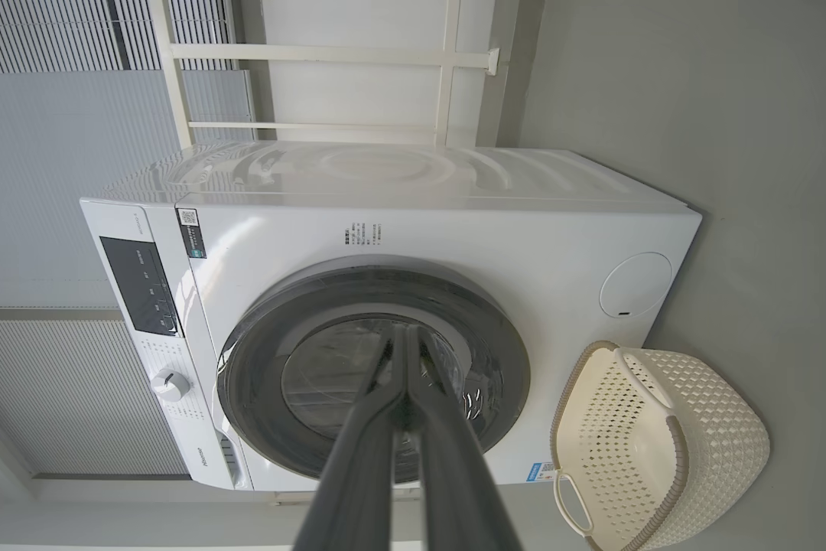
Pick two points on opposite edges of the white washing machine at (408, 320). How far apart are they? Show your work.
Real size: about 73.4 cm
Endpoints: (124, 312), (650, 327)
Apparent size = sqrt((650 - 124)^2 + (327 - 312)^2) = 526 px
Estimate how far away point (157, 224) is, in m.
0.428
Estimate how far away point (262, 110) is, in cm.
110.8
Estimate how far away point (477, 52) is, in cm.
106.2
